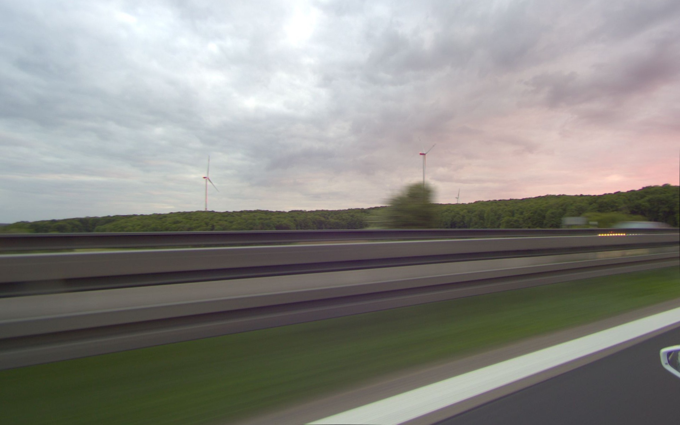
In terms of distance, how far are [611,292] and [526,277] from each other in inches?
102

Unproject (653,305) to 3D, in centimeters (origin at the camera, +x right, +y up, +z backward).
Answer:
(534, -150, -599)

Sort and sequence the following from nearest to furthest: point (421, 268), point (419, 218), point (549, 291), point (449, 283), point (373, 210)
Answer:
point (449, 283) < point (549, 291) < point (421, 268) < point (419, 218) < point (373, 210)

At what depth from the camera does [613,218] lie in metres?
39.9

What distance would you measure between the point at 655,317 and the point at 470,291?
10.0 ft

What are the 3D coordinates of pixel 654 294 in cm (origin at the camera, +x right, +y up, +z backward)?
(590, -144, -660)

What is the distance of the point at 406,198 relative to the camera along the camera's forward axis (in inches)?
1128

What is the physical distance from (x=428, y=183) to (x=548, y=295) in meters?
23.8

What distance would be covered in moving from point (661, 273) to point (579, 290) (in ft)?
12.3

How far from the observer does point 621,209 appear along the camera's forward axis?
133 feet

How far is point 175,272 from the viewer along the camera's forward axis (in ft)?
10.1

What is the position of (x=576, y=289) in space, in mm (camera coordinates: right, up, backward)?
(4402, -1335, -6551)

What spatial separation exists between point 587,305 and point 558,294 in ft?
2.11

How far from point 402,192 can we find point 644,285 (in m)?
23.3

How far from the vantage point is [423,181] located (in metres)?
29.2

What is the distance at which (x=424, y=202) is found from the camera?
2643cm

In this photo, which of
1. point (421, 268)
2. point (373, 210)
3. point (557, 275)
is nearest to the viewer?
point (557, 275)

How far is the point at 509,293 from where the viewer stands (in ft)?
19.2

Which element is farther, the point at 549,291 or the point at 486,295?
the point at 549,291

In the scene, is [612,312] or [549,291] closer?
[612,312]

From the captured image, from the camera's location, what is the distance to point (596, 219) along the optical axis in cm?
4083

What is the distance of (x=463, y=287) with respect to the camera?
462 cm

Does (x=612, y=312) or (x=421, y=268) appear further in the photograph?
(x=421, y=268)
